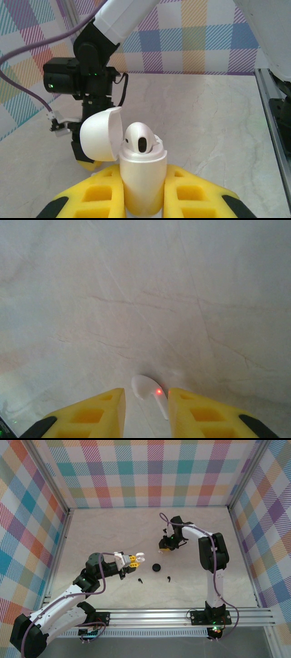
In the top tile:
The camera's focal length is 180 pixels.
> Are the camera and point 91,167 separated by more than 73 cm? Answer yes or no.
No.
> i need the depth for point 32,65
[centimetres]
64 cm.
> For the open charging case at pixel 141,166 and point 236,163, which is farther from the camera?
Point 236,163.
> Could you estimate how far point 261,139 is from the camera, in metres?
0.39 m.
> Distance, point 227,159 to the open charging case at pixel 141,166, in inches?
14 in.
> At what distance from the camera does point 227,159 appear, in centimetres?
36 cm.
